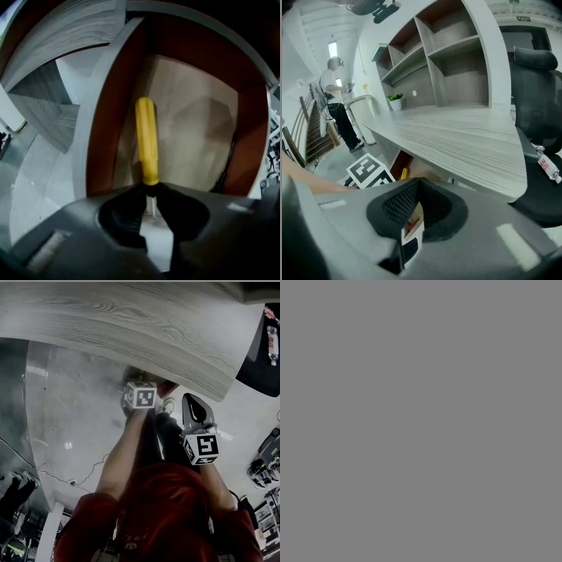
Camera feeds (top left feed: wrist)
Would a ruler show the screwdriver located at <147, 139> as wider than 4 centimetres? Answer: no
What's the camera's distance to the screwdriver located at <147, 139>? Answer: The depth is 9.9 centimetres.
